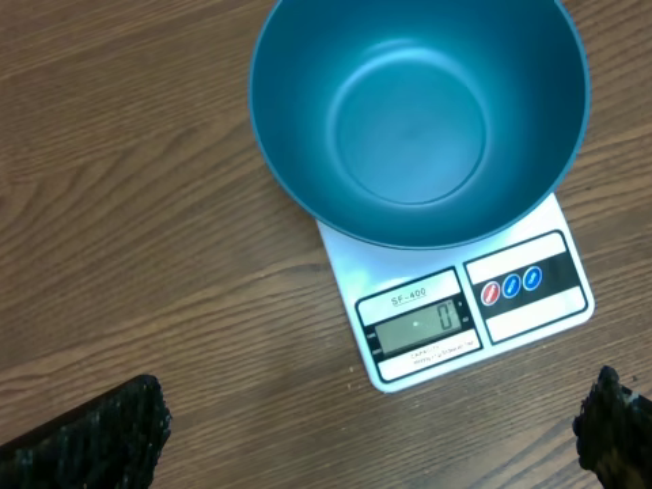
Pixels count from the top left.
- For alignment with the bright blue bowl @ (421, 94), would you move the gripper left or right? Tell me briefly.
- Should be right.
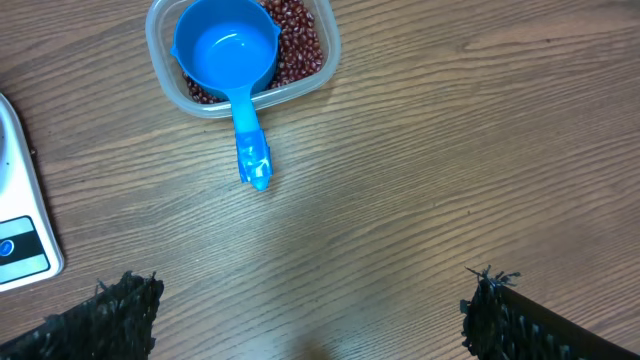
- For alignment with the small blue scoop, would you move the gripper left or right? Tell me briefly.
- Should be left.
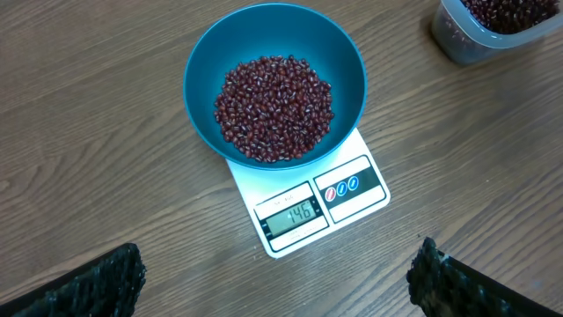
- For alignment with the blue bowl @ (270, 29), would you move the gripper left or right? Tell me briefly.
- Should be left.
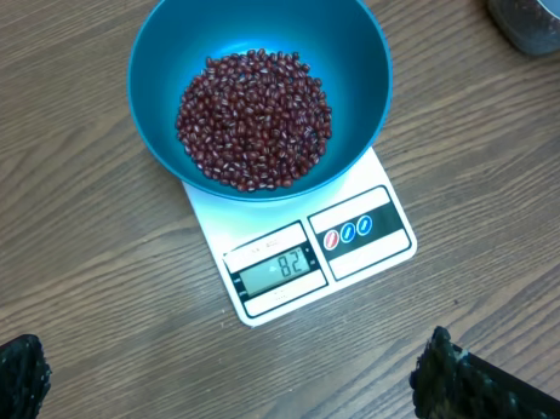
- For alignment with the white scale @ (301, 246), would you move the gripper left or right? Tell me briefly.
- Should be right.
